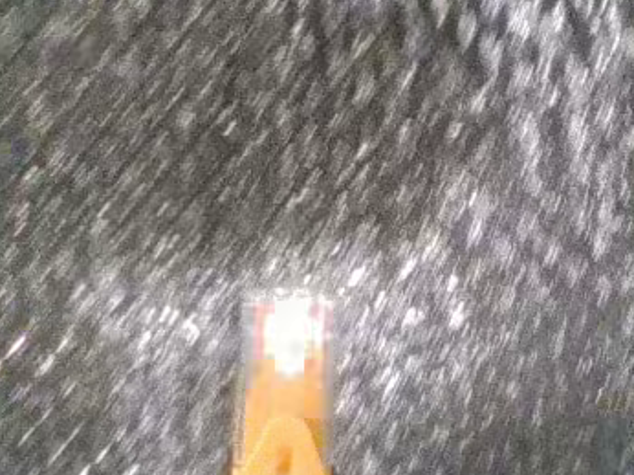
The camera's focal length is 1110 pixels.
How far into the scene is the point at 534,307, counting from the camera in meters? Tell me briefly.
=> Roughly 0.293 meters from the viewpoint.
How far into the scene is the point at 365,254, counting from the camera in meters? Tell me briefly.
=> Roughly 0.286 meters from the viewpoint.
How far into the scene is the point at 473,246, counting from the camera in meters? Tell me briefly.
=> Roughly 0.287 meters from the viewpoint.
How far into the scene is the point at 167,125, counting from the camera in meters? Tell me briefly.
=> Roughly 0.273 meters from the viewpoint.
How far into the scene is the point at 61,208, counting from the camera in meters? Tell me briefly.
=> Roughly 0.276 meters from the viewpoint.
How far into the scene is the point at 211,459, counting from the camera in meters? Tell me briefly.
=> Roughly 0.295 meters from the viewpoint.
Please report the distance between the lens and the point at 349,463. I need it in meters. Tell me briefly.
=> Close to 0.299 meters.
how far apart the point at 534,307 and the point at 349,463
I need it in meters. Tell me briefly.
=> Around 0.064 meters.
